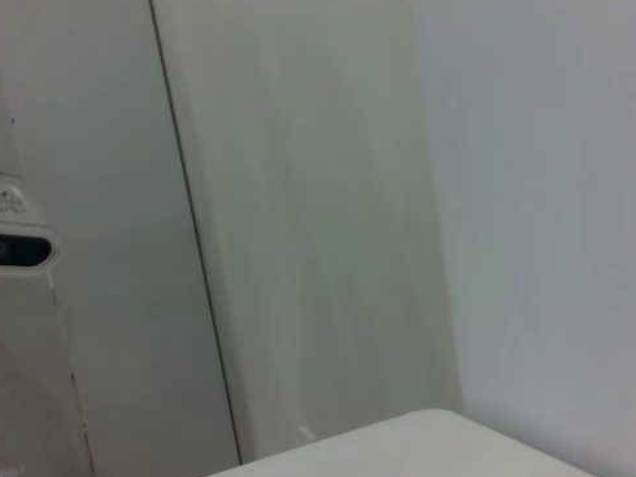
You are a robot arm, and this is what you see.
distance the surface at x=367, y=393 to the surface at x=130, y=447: 103 cm
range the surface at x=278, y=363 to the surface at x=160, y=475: 68 cm
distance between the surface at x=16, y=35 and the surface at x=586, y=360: 162 cm
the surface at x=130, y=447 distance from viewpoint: 209 cm
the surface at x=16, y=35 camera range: 184 cm
